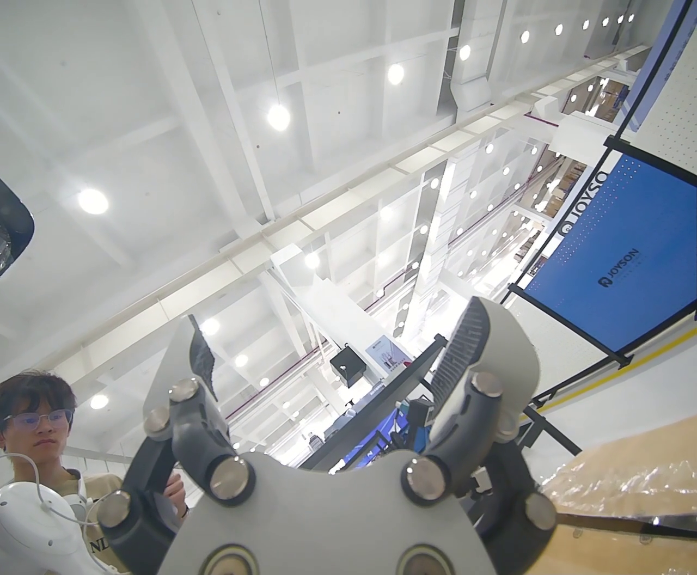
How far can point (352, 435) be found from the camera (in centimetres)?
74.3

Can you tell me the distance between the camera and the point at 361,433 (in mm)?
819

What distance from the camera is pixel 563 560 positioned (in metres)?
0.195

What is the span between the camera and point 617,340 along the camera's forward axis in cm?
196.0

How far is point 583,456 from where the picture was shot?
300mm

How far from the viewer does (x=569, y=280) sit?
6.683ft

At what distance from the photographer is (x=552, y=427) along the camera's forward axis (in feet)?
2.252

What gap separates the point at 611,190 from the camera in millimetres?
1541

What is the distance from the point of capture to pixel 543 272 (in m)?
2.173
